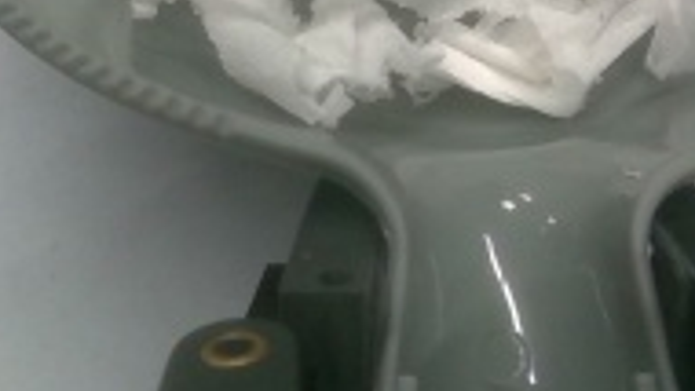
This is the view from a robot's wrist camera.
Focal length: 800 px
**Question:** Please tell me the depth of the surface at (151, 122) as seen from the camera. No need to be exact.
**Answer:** 15cm

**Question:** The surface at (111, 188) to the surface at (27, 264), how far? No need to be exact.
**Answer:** 2cm

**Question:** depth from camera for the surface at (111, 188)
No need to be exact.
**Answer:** 15cm

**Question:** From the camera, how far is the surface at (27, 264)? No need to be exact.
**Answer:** 14cm

